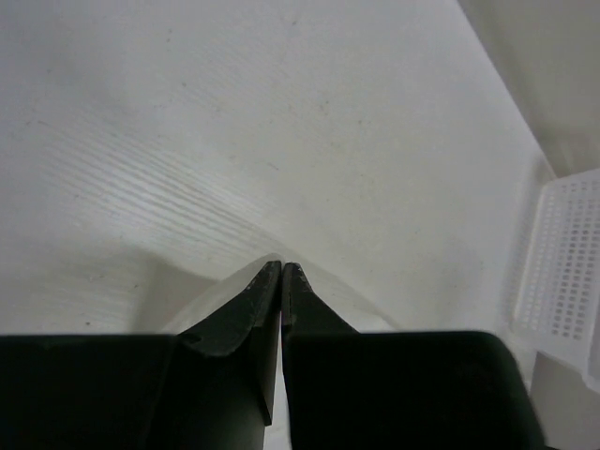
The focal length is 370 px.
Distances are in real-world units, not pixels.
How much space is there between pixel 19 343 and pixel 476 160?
1.635 feet

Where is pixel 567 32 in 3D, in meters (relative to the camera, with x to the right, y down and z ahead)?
(0.316, -0.228, 0.417)

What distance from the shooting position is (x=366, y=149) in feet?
1.018

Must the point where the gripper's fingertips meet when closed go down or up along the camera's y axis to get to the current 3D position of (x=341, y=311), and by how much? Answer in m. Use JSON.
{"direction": "down", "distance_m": 0.052}

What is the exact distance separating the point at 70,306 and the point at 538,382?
2.731 ft

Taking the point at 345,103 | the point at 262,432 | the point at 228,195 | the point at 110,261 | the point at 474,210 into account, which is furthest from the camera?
the point at 474,210

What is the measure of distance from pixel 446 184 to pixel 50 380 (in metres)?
0.425

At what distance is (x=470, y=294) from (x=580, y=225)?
0.787ft

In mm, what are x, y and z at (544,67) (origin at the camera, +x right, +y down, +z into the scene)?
(331, -214, 477)

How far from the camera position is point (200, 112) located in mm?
211

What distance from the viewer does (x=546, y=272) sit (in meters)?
0.559

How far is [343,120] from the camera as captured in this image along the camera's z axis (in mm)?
289

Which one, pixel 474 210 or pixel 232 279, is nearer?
pixel 232 279

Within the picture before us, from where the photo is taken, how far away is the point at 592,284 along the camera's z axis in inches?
19.68

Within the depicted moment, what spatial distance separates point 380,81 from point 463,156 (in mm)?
173

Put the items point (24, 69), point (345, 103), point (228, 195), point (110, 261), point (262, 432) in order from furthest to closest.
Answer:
point (345, 103), point (228, 195), point (110, 261), point (24, 69), point (262, 432)

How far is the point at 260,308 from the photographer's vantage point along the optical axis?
9.4 cm

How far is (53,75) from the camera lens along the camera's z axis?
0.164 meters

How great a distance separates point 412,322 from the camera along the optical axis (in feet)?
1.248

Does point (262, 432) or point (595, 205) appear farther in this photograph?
point (595, 205)

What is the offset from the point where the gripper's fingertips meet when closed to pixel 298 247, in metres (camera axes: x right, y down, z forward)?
(0.009, -0.004, 0.119)

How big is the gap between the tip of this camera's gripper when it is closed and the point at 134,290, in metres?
0.093

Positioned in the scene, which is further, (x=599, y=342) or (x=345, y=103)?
(x=599, y=342)

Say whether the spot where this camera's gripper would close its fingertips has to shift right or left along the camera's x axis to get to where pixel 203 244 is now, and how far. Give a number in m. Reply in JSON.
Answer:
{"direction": "left", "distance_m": 0.049}

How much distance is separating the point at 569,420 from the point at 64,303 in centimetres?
84.4

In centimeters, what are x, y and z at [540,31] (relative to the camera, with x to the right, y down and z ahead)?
(29.2, -23.5, 42.7)

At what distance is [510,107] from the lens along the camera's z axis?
50.9 cm
